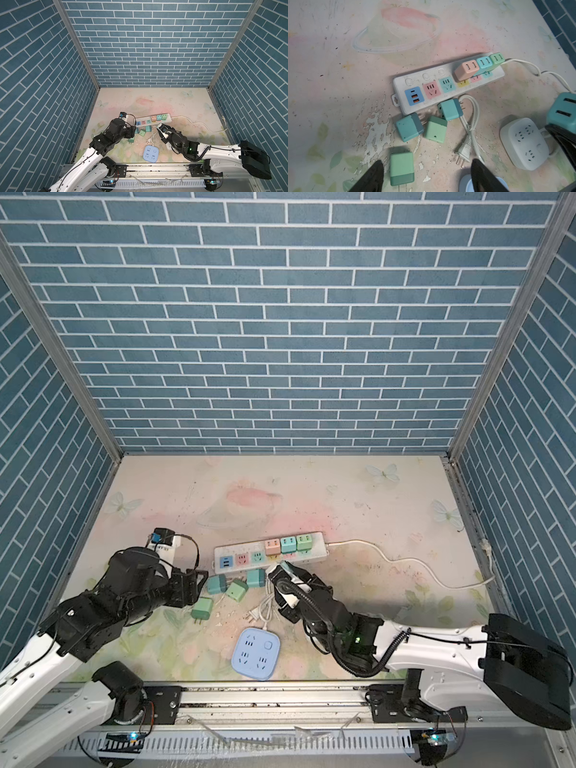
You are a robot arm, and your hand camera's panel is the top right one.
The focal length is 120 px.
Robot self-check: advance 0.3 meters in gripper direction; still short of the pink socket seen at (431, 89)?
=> no
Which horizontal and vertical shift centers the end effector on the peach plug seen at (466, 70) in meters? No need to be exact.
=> right by 0.09; up by 0.01
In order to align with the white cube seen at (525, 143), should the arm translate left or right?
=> right
